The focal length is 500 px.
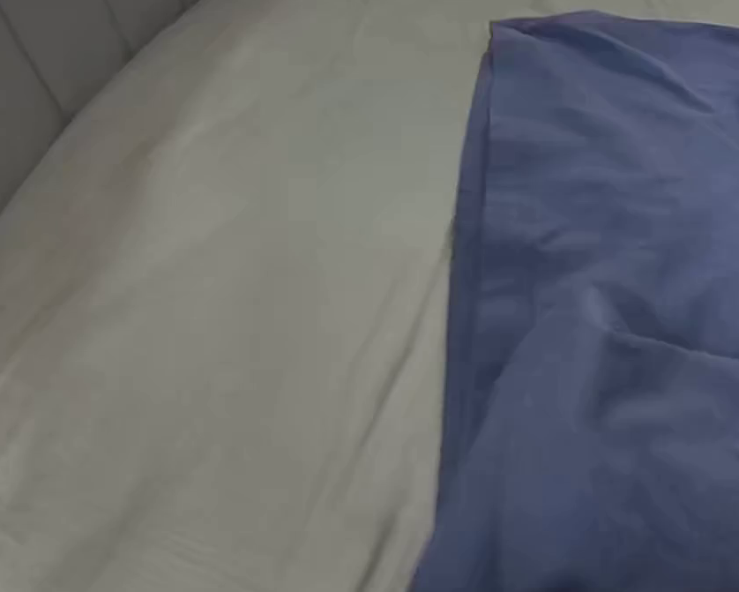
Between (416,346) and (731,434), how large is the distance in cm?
11.6

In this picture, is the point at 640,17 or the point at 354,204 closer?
the point at 354,204

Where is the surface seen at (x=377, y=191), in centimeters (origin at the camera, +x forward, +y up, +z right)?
(23.1, 4.8, 0.3)

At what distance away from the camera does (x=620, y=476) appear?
5.51 inches

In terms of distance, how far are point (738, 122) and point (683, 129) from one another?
3.8 centimetres

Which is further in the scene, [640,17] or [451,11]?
[451,11]

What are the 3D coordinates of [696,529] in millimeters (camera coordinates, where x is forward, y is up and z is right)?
(122, -70, 103)

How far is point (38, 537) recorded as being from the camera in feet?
0.549

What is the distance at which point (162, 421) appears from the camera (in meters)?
0.182

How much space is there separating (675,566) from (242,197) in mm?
251

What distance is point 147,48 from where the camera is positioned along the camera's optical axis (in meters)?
0.567

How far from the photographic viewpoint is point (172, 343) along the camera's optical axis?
206mm

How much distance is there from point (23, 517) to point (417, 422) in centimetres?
18.0

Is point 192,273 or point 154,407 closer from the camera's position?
point 154,407

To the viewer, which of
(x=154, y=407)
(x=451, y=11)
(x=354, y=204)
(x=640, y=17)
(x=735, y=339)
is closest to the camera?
(x=735, y=339)

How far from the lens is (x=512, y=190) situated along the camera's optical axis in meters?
0.205

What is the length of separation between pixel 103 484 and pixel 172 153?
0.226 metres

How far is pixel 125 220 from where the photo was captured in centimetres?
28.6

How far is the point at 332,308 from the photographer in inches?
7.58

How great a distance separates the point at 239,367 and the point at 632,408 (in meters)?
0.144

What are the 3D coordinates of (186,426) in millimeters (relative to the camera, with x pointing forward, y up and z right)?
(177, -45, -70)

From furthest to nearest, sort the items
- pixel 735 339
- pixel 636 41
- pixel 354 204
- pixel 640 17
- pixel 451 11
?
1. pixel 451 11
2. pixel 640 17
3. pixel 636 41
4. pixel 354 204
5. pixel 735 339

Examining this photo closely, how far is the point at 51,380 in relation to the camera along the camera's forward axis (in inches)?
8.68
